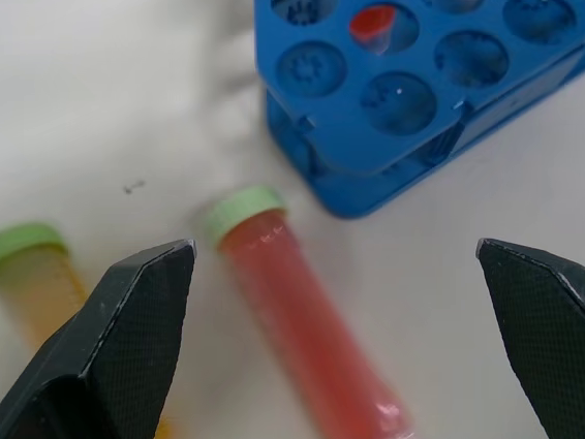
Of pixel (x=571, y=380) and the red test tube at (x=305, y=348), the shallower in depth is pixel (x=571, y=380).
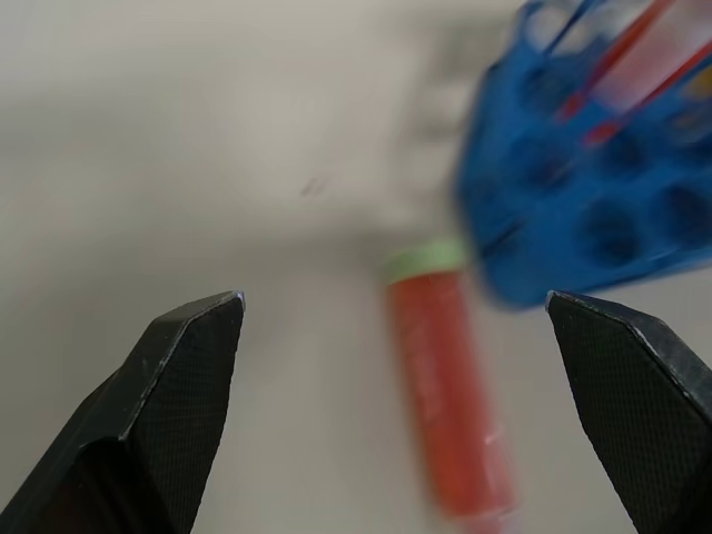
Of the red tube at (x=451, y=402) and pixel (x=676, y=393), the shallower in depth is pixel (x=676, y=393).
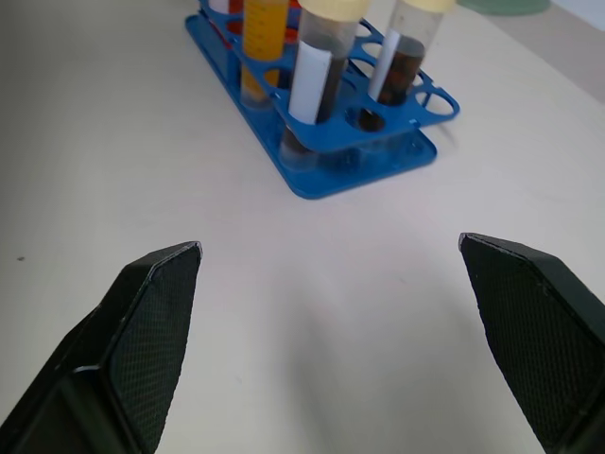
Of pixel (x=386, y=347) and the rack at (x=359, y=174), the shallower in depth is pixel (x=386, y=347).
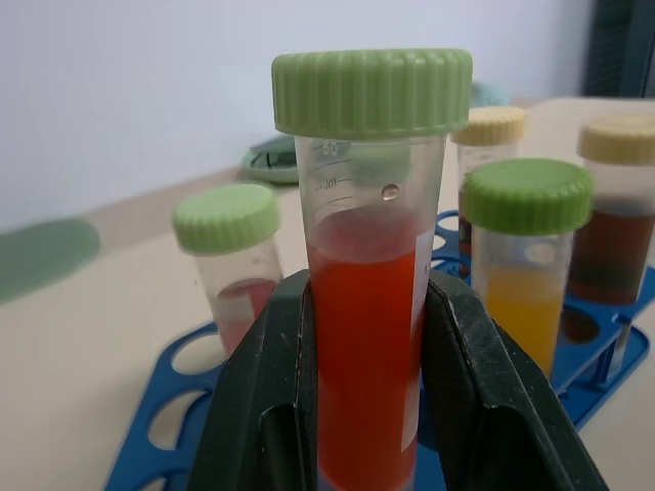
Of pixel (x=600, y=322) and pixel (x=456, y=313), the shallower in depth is pixel (x=456, y=313).
